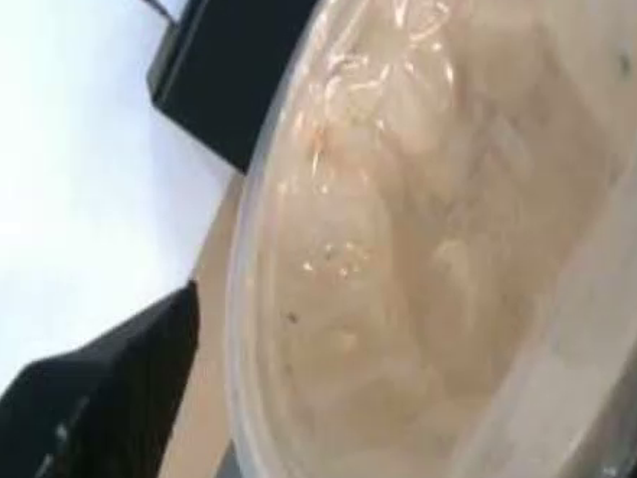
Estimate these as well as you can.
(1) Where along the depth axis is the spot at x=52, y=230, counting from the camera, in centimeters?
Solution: 62.4cm
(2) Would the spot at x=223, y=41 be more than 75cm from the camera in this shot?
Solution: nope
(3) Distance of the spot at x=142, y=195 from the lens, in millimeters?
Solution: 635mm
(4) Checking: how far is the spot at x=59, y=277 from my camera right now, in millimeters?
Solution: 632mm
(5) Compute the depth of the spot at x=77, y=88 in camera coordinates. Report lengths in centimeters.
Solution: 61.0cm
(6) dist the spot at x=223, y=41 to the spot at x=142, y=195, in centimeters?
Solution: 20.2cm
